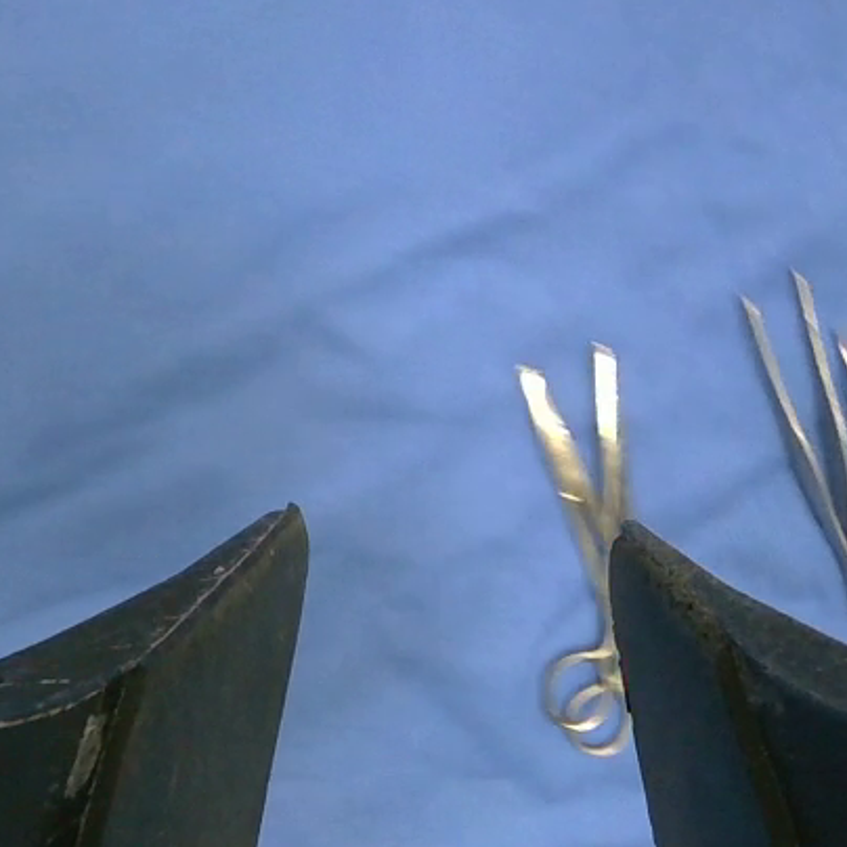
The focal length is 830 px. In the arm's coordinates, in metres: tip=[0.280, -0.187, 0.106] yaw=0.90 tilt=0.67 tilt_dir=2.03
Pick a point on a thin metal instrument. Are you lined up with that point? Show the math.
Thin metal instrument: pixel (835, 502)
Going straight down, the gripper lands at: (358, 419)
Offset right in the image ≈ 0.165 m
Offset up in the image ≈ -0.042 m
Image right, in the arm's axes = (cos(yaw), sin(yaw)) = (cos(0.90), sin(0.90)) = (0.622, 0.783)
Image up, in the arm's axes = (-sin(yaw), cos(yaw)) = (-0.783, 0.622)
Move = offset right × image right + offset up × image up = 0.165 × (0.622, 0.783) + (-0.042) × (-0.783, 0.622) = (0.136, 0.103) m
Goal = tip + move = (0.280, -0.187) + (0.136, 0.103) = (0.416, -0.084) m
Length of the move = √(0.136² + 0.103²) = 0.171 m
Lined up (within 0.02 m)? 0.171 ≥ 0.02, so no
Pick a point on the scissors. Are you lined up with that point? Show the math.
Scissors: pixel (592, 711)
Going straight down, the gripper lands at: (358, 419)
Offset right in the image ≈ 0.076 m
Offset up in the image ≈ -0.109 m
Image right, in the arm's axes = (cos(yaw), sin(yaw)) = (cos(0.90), sin(0.90)) = (0.622, 0.783)
Image up, in the arm's axes = (-sin(yaw), cos(yaw)) = (-0.783, 0.622)
Move = offset right × image right + offset up × image up = 0.076 × (0.622, 0.783) + (-0.109) × (-0.783, 0.622) = (0.133, -0.008) m
Goal = tip + move = (0.280, -0.187) + (0.133, -0.008) = (0.413, -0.195) m
Length of the move = √(0.133² + (-0.008)²) = 0.133 m
Lined up (within 0.02 m)? 0.133 ≥ 0.02, so no
